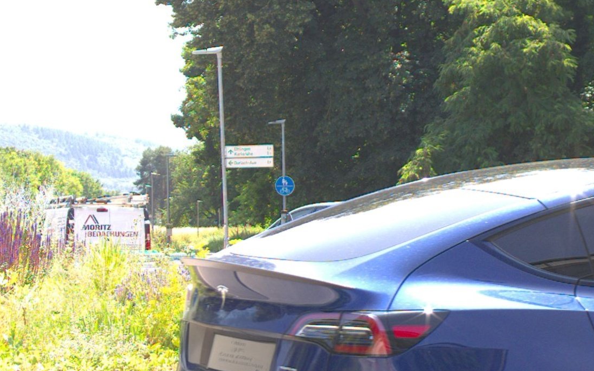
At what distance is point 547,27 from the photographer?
169 ft

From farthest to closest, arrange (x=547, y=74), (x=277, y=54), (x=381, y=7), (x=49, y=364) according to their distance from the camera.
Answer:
(x=381, y=7)
(x=277, y=54)
(x=547, y=74)
(x=49, y=364)

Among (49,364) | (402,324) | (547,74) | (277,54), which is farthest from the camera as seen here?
(277,54)

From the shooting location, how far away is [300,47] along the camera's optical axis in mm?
58437

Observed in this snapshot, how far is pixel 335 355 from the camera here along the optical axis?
6.12 metres

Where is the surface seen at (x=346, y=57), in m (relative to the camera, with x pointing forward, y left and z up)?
(63.13, -1.70, 4.32)

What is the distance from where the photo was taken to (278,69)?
58.4m

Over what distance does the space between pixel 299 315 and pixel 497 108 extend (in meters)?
46.3

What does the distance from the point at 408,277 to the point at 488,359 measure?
394 millimetres

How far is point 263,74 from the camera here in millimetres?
58627

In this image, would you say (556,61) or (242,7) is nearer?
(556,61)

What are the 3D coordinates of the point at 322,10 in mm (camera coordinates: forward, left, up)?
(56767, -773, 5323)

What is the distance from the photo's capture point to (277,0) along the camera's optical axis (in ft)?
188

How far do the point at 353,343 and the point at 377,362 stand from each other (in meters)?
0.17

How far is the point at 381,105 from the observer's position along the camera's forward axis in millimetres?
59398

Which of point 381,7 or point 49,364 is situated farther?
point 381,7

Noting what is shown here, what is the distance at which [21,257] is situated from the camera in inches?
616

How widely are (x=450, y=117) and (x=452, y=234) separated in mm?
52971

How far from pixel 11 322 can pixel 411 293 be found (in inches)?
309

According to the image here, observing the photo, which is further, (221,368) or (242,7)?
(242,7)

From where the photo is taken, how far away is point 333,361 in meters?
5.97

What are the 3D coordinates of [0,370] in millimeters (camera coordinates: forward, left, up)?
(12135, 1959, -1217)

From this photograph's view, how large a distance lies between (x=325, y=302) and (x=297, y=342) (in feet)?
0.60
